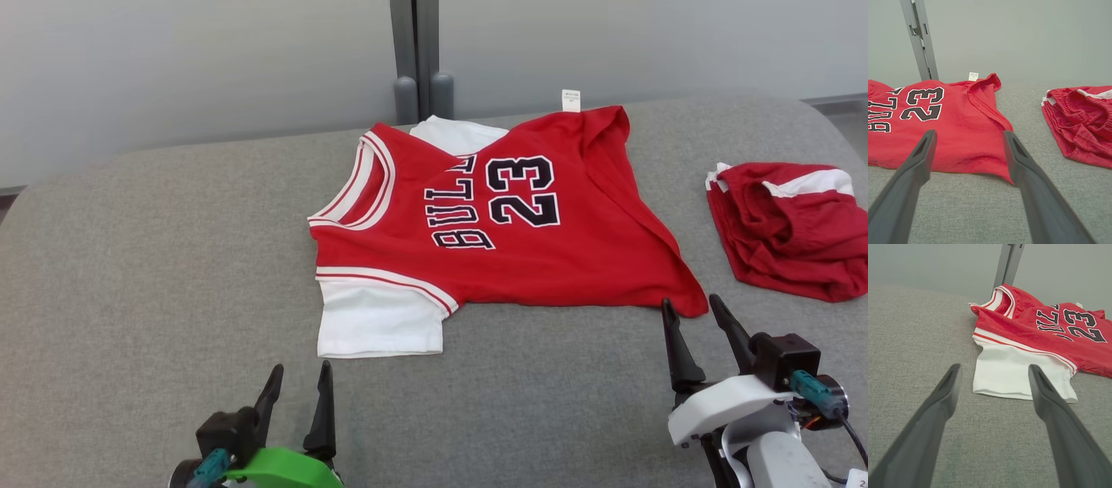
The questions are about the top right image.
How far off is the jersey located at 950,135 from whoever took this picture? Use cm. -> 24.3 cm
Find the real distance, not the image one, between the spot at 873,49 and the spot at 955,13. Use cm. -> 34.8 cm
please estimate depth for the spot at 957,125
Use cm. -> 26.3 cm
